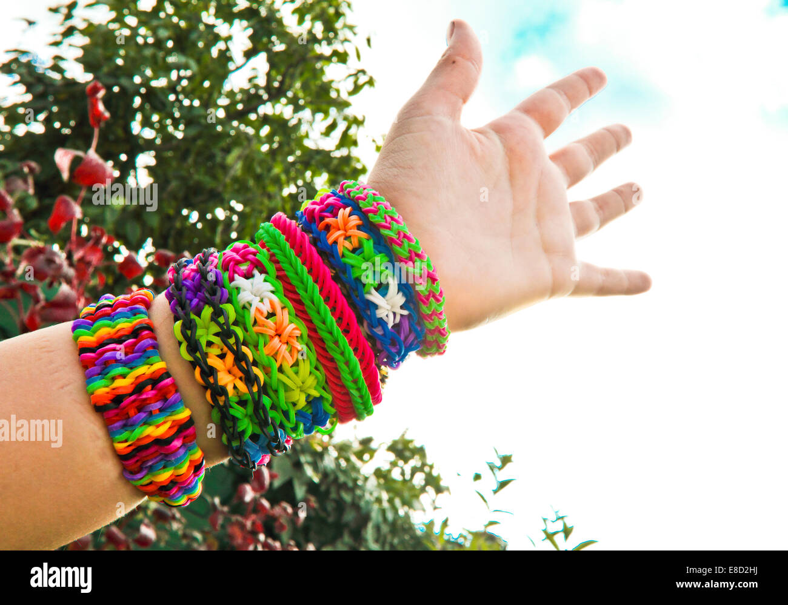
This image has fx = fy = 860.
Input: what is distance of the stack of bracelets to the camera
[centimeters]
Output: 25.8 cm
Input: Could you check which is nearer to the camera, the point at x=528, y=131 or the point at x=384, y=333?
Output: the point at x=384, y=333
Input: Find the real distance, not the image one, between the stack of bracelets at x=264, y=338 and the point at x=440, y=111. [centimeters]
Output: 11.5 cm
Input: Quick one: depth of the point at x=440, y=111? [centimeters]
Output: 31.7 cm
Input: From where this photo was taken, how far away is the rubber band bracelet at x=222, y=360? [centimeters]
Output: 25.4 cm
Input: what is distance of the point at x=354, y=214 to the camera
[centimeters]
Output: 27.8 cm
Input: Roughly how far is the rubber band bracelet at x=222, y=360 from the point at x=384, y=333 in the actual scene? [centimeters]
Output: 5.1 cm
